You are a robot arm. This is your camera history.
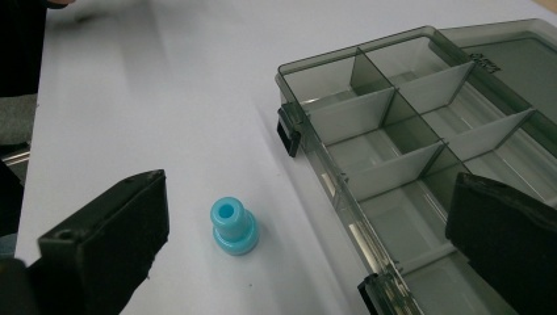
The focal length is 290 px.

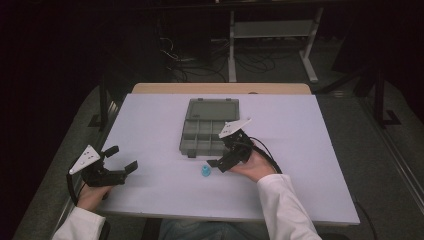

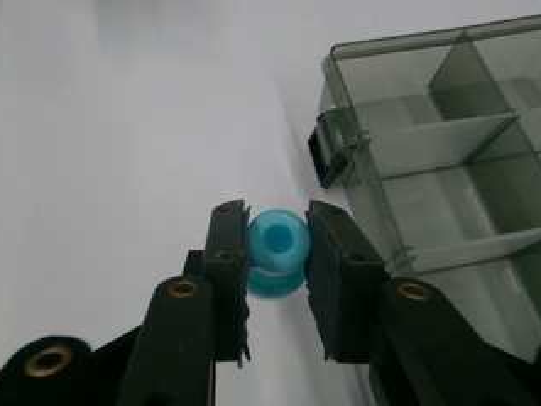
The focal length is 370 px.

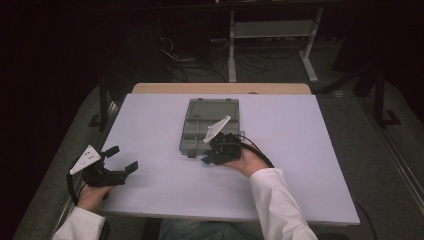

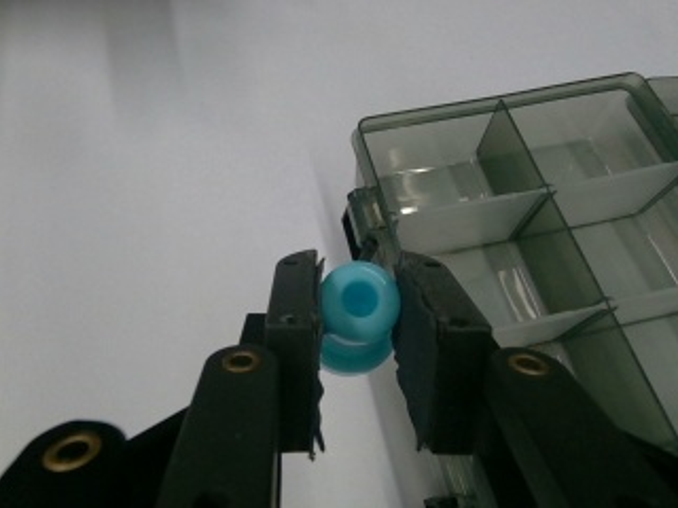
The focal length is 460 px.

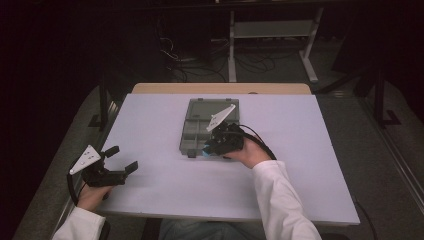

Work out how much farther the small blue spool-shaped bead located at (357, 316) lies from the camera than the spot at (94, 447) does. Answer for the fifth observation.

It's 3.9 centimetres farther away.

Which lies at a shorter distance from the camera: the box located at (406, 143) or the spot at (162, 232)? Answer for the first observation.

The spot at (162, 232).

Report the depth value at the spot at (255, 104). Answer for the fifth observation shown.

25.0 centimetres.

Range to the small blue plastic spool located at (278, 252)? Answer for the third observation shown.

I'd say 9.6 centimetres.

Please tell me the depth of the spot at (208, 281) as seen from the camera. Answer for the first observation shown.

Its depth is about 16.4 centimetres.

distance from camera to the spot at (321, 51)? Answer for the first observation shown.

Roughly 27.4 centimetres from the viewpoint.

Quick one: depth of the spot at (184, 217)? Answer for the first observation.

I'd estimate 18.7 centimetres.

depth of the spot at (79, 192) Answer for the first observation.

Roughly 20.2 centimetres from the viewpoint.

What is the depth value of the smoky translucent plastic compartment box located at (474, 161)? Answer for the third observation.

18.4 centimetres, roughly.

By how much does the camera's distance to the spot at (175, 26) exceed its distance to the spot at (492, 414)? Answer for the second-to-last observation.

Estimated 20.8 centimetres.

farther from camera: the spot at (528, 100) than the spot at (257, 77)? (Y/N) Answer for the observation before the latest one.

N

